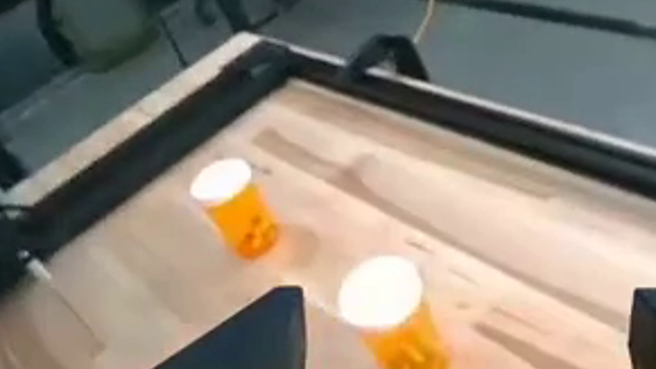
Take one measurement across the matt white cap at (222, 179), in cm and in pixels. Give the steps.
Real size ≈ 4.7 cm
Edges: (195, 201), (245, 161)
Size in pixels = sqrt((245 - 195)^2 + (201 - 161)^2) = 64 px
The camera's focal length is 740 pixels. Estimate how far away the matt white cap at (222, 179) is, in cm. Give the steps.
Distance = focal length * real size / size in pixels = 740 * 4.7 / 64 = 54.3 cm
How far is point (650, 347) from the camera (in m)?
0.097
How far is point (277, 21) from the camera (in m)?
3.317
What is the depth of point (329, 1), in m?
3.279
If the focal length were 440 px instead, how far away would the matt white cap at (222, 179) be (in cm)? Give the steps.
Distance = focal length * real size / size in pixels = 440 * 4.7 / 64 = 32.3 cm
